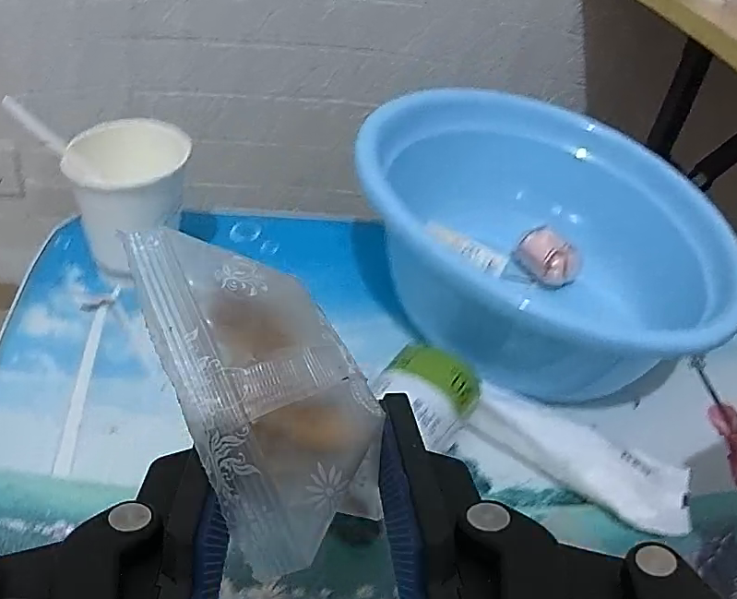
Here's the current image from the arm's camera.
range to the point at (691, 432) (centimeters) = 31.9
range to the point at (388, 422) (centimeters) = 11.2
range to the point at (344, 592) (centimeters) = 22.0
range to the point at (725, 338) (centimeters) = 24.1
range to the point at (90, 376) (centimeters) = 27.2
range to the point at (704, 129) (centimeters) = 67.2
